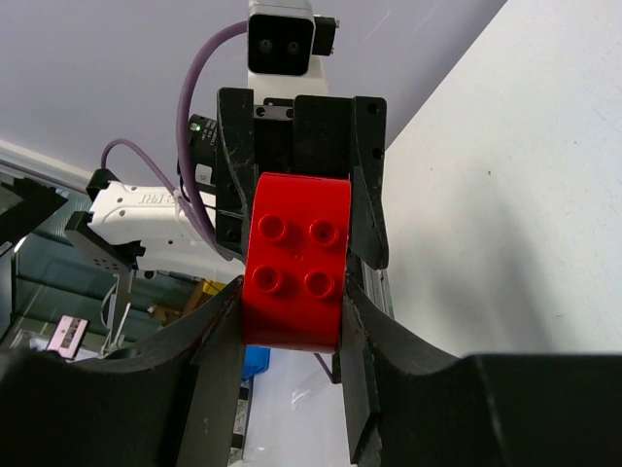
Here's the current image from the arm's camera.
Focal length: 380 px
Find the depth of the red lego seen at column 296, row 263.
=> 12.5 centimetres
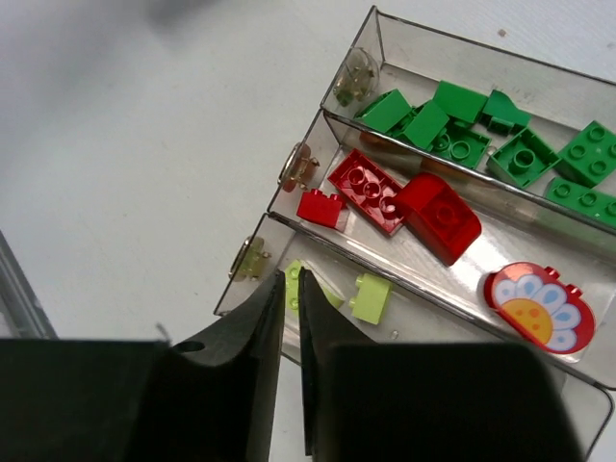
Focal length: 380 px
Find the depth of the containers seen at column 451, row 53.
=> 25.7 centimetres
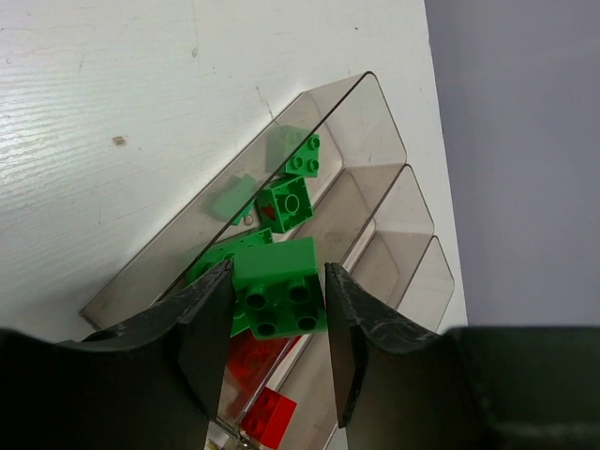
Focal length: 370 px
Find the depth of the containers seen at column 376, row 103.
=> 26.5 centimetres
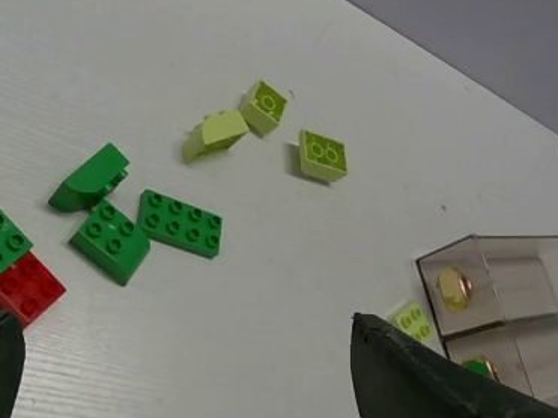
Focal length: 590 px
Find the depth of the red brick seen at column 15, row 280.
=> 31.8 centimetres
